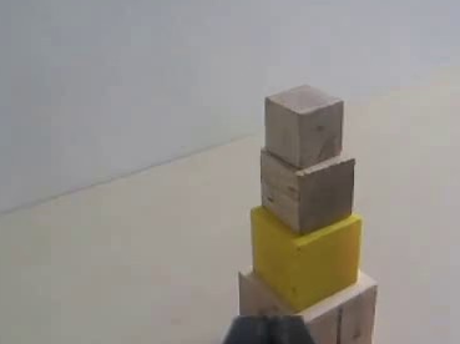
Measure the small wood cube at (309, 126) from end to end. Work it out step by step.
True span ≈ 5.2 cm
Opposite edges: (266, 126), (342, 126)
Apparent span = 342 − 266 = 76 px
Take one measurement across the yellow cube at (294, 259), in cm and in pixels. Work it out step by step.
True span ≈ 8.1 cm
Opposite edges: (253, 257), (358, 264)
Apparent span = √((358 − 253)² + (264 − 257)²) = 105 px
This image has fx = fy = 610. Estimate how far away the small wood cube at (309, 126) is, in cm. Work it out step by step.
Depth = focal length × true span ÷ apparent span = 610 × 5.2 ÷ 76 = 41.7 cm
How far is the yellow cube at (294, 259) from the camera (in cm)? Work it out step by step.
Depth = focal length × true span ÷ apparent span = 610 × 8.1 ÷ 105 = 47.1 cm
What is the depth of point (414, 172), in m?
0.779
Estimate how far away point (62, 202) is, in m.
0.729
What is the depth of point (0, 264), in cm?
63.2
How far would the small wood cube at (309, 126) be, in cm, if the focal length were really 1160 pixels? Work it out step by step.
Depth = focal length × true span ÷ apparent span = 1160 × 5.2 ÷ 76 = 79.4 cm
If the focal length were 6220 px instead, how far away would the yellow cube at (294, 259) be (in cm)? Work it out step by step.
Depth = focal length × true span ÷ apparent span = 6220 × 8.1 ÷ 105 = 479.8 cm
